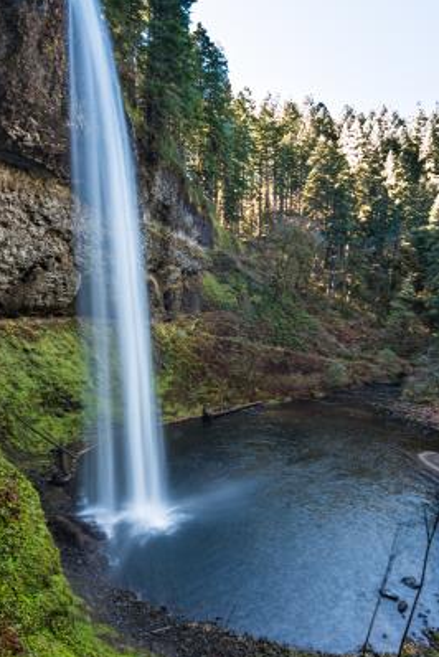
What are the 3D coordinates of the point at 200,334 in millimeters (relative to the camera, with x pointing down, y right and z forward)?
(529, -1463, 33281)

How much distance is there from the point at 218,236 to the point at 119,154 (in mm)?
20483

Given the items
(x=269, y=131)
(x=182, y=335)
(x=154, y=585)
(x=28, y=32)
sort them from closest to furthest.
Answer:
(x=154, y=585) < (x=28, y=32) < (x=182, y=335) < (x=269, y=131)

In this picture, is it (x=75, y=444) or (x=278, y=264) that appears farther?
(x=278, y=264)

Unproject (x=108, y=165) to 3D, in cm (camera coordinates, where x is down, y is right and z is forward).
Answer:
(-867, -601, 2410)

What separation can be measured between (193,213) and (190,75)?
34.5 ft

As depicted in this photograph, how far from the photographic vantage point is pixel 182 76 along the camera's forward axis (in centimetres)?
3047

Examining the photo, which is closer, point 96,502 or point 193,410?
point 96,502

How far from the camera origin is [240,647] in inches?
366

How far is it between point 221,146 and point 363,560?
131 ft

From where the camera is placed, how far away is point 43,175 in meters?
21.8

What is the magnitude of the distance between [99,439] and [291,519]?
376 inches

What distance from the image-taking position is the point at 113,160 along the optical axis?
960 inches

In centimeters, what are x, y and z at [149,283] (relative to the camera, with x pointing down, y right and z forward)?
(-310, -495, 3097)

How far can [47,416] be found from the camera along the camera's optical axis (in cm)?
1895

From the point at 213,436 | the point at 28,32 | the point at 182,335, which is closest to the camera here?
the point at 28,32

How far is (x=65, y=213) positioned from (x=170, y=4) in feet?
53.6

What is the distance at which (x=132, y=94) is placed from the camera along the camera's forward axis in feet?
95.6

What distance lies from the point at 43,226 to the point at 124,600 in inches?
700

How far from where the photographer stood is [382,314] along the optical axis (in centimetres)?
5026

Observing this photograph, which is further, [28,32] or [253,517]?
[28,32]

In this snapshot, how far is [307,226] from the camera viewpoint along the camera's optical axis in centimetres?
4591

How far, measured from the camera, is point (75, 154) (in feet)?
74.0
